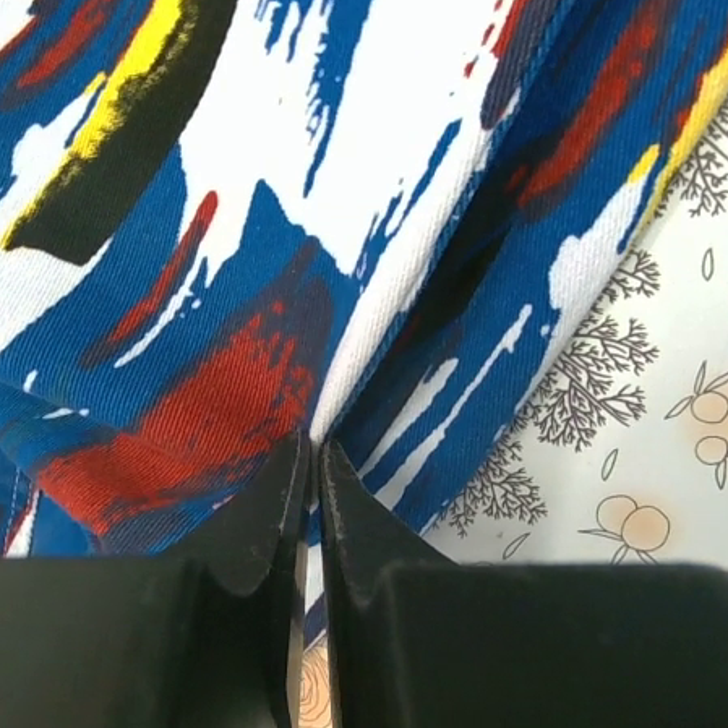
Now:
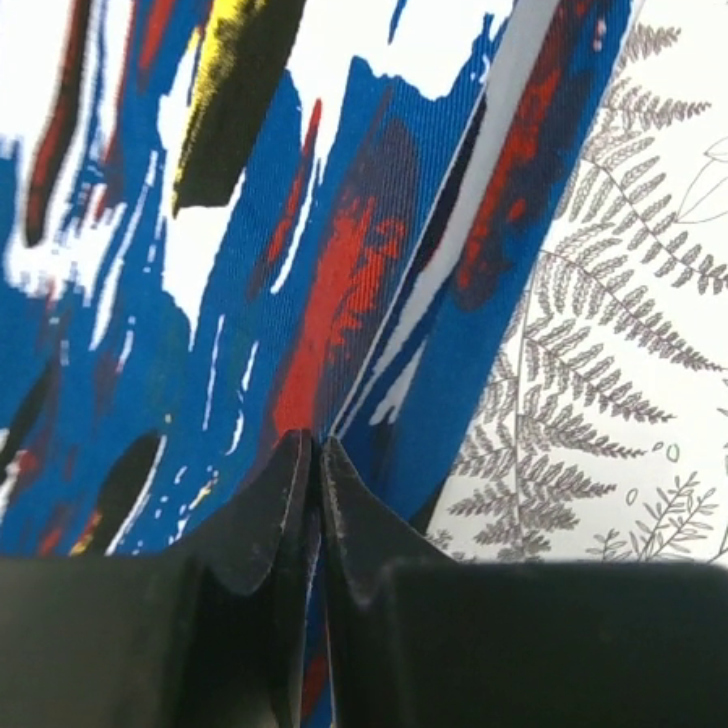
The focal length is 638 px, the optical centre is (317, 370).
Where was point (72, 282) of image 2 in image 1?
out of view
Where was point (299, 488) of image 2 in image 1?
on the gripper
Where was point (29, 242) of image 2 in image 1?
out of view
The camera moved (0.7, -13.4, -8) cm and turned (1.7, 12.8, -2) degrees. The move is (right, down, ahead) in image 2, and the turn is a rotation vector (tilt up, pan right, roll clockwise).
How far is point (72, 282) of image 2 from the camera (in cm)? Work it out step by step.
Match in image 1: out of view, so can't triangulate
Estimated depth ≈ 21.2 cm
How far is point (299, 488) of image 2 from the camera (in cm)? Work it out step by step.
Match in image 1: it moves with the camera, so can't triangulate
Estimated depth ≈ 10.7 cm
